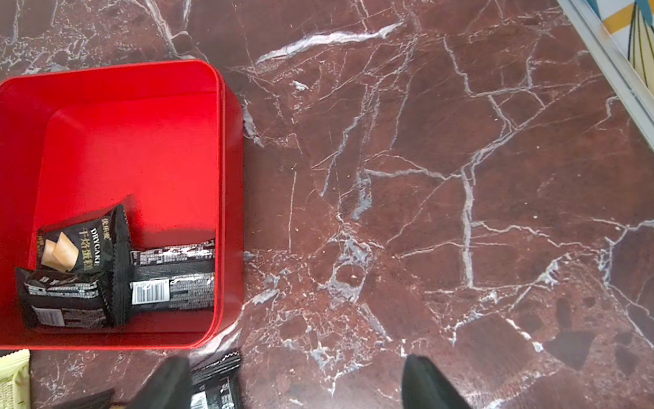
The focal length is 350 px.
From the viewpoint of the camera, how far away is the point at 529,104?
295 millimetres

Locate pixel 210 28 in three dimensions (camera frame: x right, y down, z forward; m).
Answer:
(-0.110, -0.153, 0.311)

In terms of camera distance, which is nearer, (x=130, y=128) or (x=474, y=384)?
(x=474, y=384)

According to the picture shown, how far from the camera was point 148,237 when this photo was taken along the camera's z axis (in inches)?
11.17

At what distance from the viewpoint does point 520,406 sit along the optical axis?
0.881 ft

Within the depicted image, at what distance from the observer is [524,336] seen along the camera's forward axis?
0.899 feet

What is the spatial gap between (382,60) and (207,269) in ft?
0.70

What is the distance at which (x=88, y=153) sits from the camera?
0.29 metres

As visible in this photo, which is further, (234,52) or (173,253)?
(234,52)

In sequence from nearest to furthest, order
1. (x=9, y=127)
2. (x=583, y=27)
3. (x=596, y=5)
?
(x=9, y=127), (x=583, y=27), (x=596, y=5)

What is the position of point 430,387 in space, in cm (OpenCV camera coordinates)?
(2.3, 3.8, 8.6)

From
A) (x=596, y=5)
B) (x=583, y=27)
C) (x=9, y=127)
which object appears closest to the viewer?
(x=9, y=127)

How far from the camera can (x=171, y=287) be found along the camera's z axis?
25.9 centimetres

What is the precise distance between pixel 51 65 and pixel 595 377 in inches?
19.86

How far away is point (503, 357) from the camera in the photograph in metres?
0.27

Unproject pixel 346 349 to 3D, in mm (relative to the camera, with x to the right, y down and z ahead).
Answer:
(12, 98, 274)

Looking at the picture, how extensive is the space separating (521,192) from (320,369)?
0.20m

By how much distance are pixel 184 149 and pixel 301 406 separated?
0.682 ft

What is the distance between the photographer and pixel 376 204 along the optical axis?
0.29m

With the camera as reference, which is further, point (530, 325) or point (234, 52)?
point (234, 52)

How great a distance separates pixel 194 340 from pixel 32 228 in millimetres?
183

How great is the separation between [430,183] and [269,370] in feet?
0.59

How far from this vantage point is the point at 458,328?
0.28 metres
